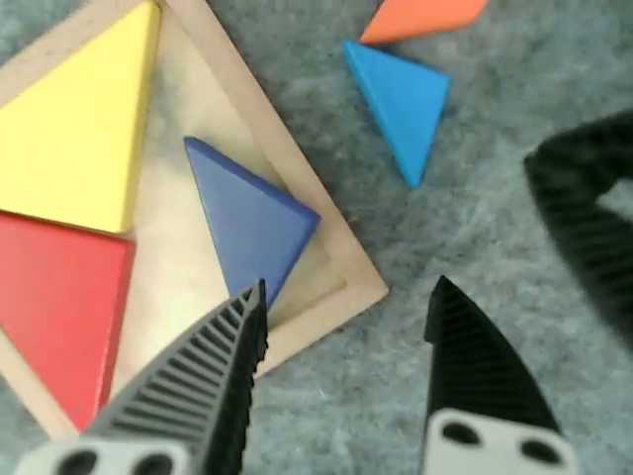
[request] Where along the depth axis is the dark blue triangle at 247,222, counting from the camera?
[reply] The estimated depth of the dark blue triangle at 247,222 from the camera is 12.5 cm.
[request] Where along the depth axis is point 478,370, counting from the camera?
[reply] The estimated depth of point 478,370 from the camera is 9.0 cm.
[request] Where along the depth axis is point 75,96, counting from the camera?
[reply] The estimated depth of point 75,96 from the camera is 12.4 cm.
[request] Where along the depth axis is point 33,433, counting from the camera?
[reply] The estimated depth of point 33,433 from the camera is 15.7 cm.
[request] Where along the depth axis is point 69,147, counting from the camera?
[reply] The estimated depth of point 69,147 from the camera is 12.8 cm.
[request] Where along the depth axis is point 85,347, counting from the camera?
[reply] The estimated depth of point 85,347 from the camera is 14.3 cm.
